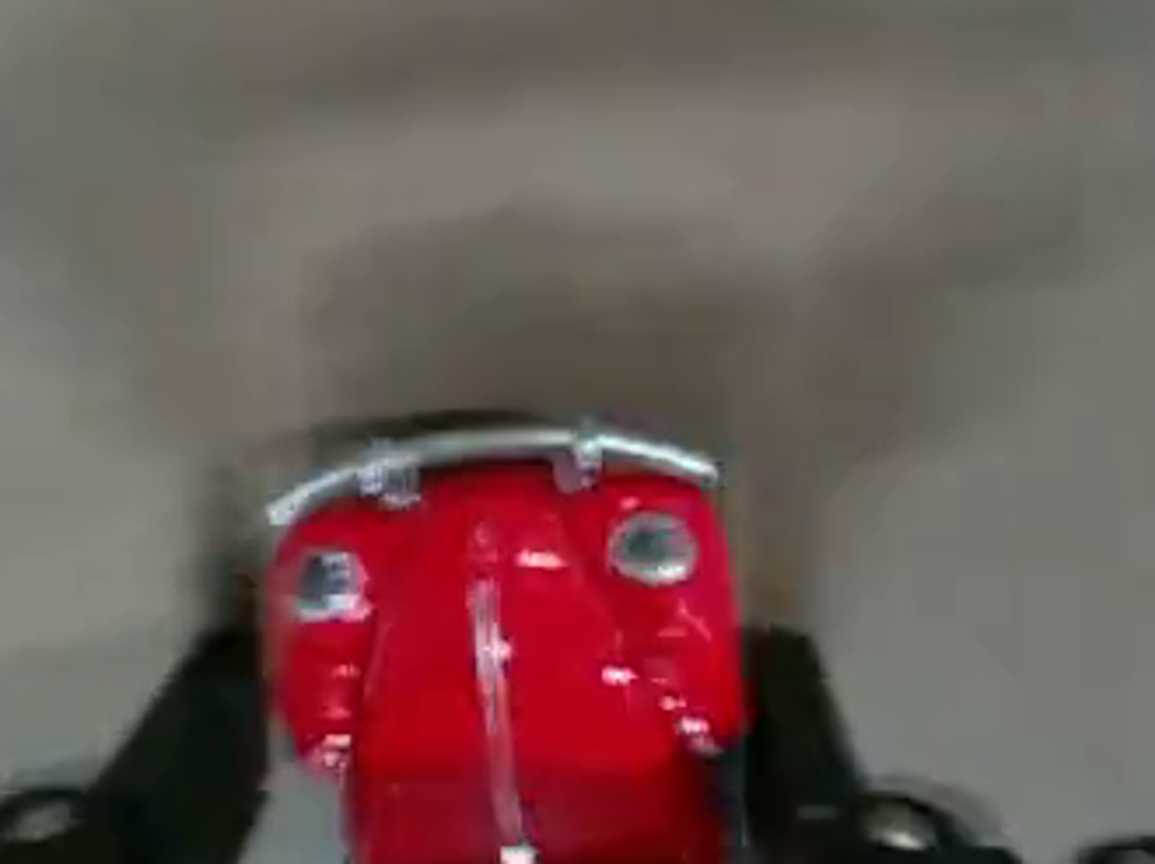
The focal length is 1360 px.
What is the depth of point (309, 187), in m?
0.13
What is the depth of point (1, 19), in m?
0.13
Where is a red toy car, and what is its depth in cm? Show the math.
Position in the image: (498, 606)
Opposite edges: (295, 746), (736, 746)
Apparent size = 736 − 295 = 441 px
Real size ≈ 4.0 cm
Distance = focal length × real size / apparent size = 1360 × 4.0 / 441 = 12.3 cm
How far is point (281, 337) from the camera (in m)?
0.14
